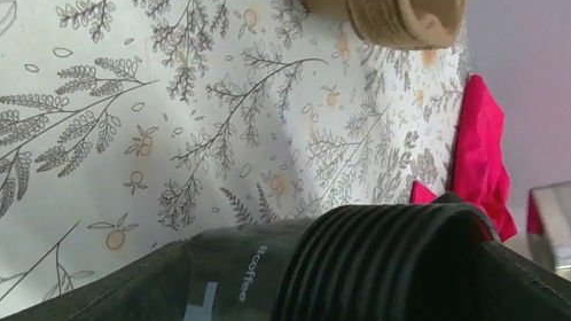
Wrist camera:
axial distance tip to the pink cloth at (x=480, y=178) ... 28 centimetres
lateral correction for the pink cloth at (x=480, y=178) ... Right
